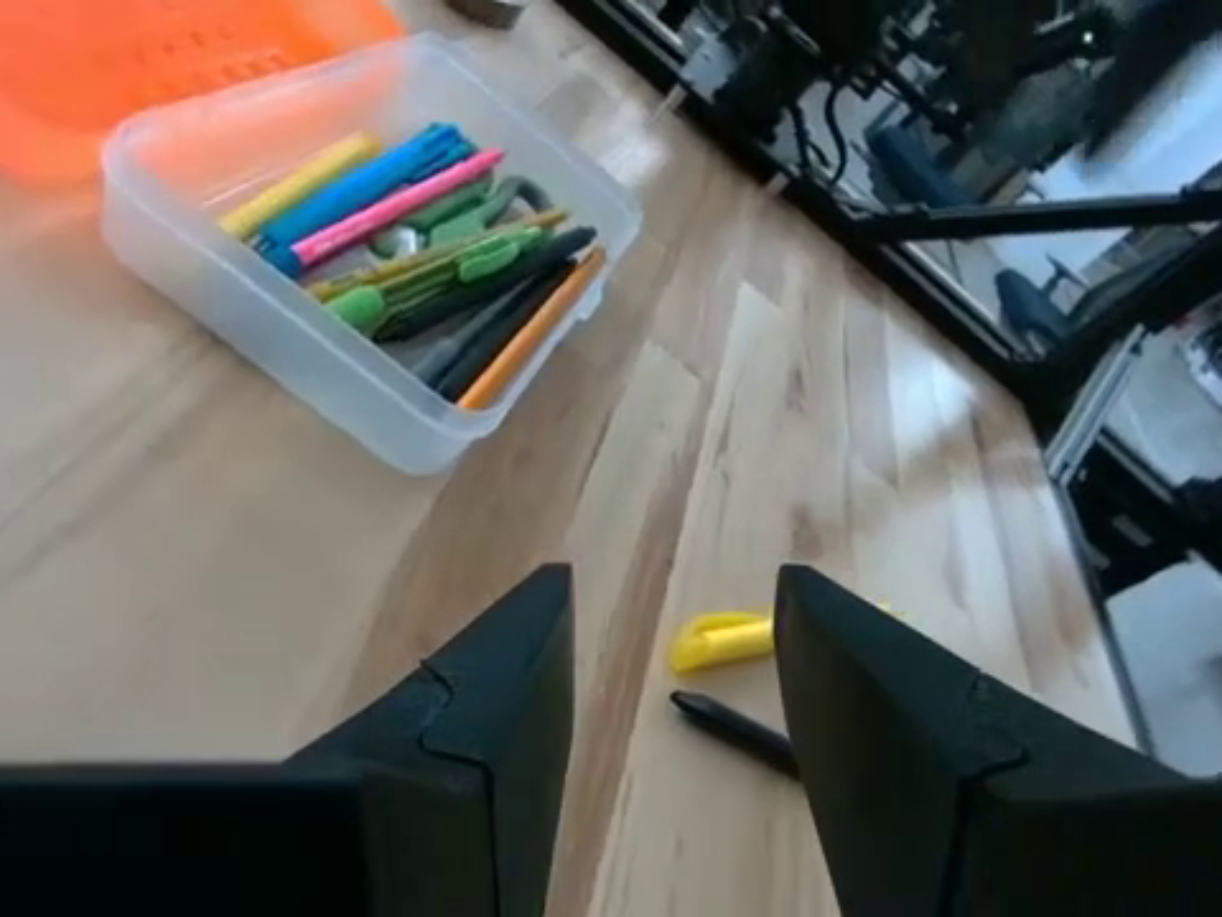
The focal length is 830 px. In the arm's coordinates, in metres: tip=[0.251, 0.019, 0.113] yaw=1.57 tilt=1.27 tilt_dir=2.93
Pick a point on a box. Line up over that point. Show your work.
Box: at (202, 151)
Where the gripper would land: (344, 911)
Offset right in the image: about -0.114 m
Offset up in the image: about 0.202 m
Image right, in the arm's axes = (cos(yaw), sin(yaw)) = (cos(1.57), sin(1.57)) = (0.001, 1.000)
Image up, in the arm's axes = (-sin(yaw), cos(yaw)) = (-1.000, 0.001)
Move = offset right * image right + offset up * image up = -0.114 * (0.001, 1.000) + 0.202 * (-1.000, 0.001) = (-0.202, -0.114) m
New position = tip + move = (0.251, 0.019) + (-0.202, -0.114) = (0.049, -0.095) m
Distance to move = sqrt((-0.202)^2 + (-0.114)^2) = 0.232 m
Lined up to begin with (within 0.02 m)? 0.232 >= 0.02, so no
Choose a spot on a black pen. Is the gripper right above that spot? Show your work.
Black pen: at (734, 727)
Where the gripper would land: (344, 911)
Offset right in the image: about 0.113 m
Offset up in the image: about 0.079 m
Image right, in the arm's axes = (cos(yaw), sin(yaw)) = (cos(1.57), sin(1.57)) = (0.001, 1.000)
Image up, in the arm's axes = (-sin(yaw), cos(yaw)) = (-1.000, 0.001)
Move = offset right * image right + offset up * image up = 0.113 * (0.001, 1.000) + 0.079 * (-1.000, 0.001) = (-0.079, 0.113) m
New position = tip + move = (0.251, 0.019) + (-0.079, 0.113) = (0.172, 0.132) m
Distance to move = sqrt((-0.079)^2 + 0.113^2) = 0.138 m
Lined up (within 0.02 m)? 0.138 >= 0.02, so no
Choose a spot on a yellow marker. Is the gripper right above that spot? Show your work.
Yellow marker: at (355, 151)
Where the gripper would land: (344, 911)
Offset right in the image: about -0.075 m
Offset up in the image: about 0.257 m
Image right, in the arm's axes = (cos(yaw), sin(yaw)) = (cos(1.57), sin(1.57)) = (0.001, 1.000)
Image up, in the arm's axes = (-sin(yaw), cos(yaw)) = (-1.000, 0.001)
Move = offset right * image right + offset up * image up = -0.075 * (0.001, 1.000) + 0.257 * (-1.000, 0.001) = (-0.257, -0.075) m
New position = tip + move = (0.251, 0.019) + (-0.257, -0.075) = (-0.006, -0.056) m
Distance to move = sqrt((-0.257)^2 + (-0.075)^2) = 0.268 m
Lined up (within 0.02 m)? 0.268 >= 0.02, so no
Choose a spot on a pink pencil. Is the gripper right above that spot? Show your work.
Pink pencil: at (332, 240)
Where the gripper would land: (344, 911)
Offset right in the image: about -0.066 m
Offset up in the image: about 0.194 m
Image right, in the arm's axes = (cos(yaw), sin(yaw)) = (cos(1.57), sin(1.57)) = (0.001, 1.000)
Image up, in the arm's axes = (-sin(yaw), cos(yaw)) = (-1.000, 0.001)
Move = offset right * image right + offset up * image up = -0.066 * (0.001, 1.000) + 0.194 * (-1.000, 0.001) = (-0.194, -0.066) m
New position = tip + move = (0.251, 0.019) + (-0.194, -0.066) = (0.057, -0.047) m
Distance to move = sqrt((-0.194)^2 + (-0.066)^2) = 0.205 m
Lined up (within 0.02 m)? 0.205 >= 0.02, so no
